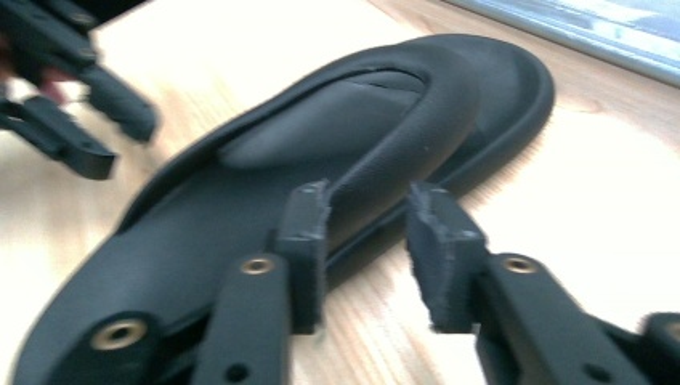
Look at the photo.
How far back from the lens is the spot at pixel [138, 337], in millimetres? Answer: About 60 mm.
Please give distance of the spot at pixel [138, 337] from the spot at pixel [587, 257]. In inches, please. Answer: About 6.2 in.
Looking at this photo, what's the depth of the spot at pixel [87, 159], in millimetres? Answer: About 151 mm.
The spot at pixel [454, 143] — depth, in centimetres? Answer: About 13.1 cm.
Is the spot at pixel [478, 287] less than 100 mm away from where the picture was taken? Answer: Yes.
